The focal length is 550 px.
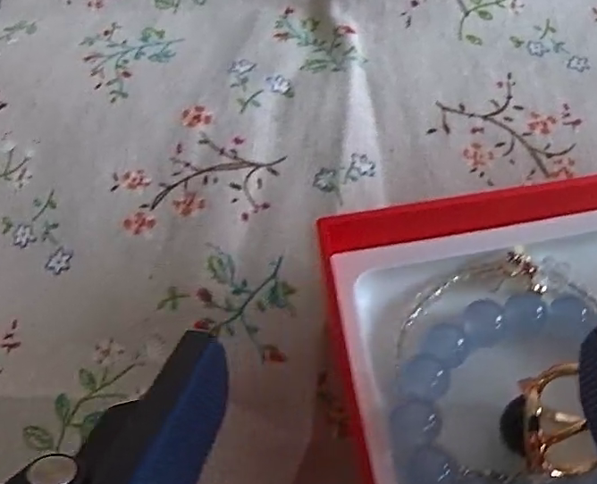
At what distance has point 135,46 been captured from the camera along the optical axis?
0.265 meters

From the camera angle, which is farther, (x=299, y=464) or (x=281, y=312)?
(x=281, y=312)

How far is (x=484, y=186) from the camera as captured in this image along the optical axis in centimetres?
21.9

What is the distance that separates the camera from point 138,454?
0.281ft

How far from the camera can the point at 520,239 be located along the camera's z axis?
0.165 metres

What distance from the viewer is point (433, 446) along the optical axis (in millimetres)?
138

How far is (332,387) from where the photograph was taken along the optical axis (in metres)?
0.188

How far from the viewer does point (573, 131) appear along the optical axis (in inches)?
8.88

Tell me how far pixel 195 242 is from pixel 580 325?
0.121 metres

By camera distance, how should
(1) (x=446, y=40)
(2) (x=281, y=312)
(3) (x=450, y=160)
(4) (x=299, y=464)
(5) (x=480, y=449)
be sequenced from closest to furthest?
(5) (x=480, y=449) < (4) (x=299, y=464) < (2) (x=281, y=312) < (3) (x=450, y=160) < (1) (x=446, y=40)

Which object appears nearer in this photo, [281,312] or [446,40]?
[281,312]

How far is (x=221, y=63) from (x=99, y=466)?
0.647 ft

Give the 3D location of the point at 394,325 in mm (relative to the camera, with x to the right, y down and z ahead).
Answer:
(23, 21, 158)

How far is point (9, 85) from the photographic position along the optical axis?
0.845ft

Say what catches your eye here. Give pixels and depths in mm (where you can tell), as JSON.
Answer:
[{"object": "shallow red box", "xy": [588, 214], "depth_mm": 166}, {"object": "gold ring", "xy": [548, 420]}, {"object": "thin clear-beaded strand", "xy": [499, 272]}]

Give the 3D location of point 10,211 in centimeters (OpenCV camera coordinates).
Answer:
(-10.7, -0.8, 22.5)

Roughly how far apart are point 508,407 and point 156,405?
82 millimetres

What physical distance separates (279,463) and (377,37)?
17.1 centimetres
